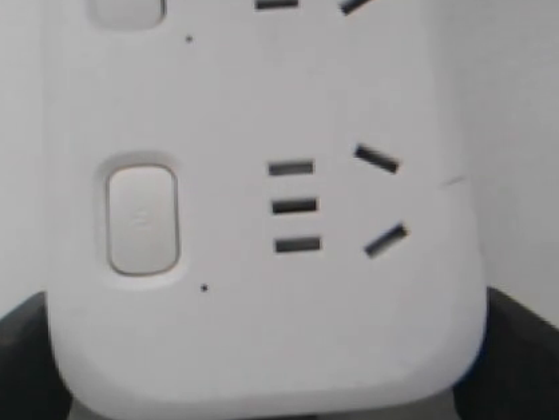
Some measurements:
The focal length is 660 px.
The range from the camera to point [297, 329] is 0.098 metres.
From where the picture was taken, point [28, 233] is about 0.137 metres away.
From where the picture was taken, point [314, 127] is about 0.103 metres away.
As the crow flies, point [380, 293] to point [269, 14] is 0.048 metres.
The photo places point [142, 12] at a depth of 0.107 metres.
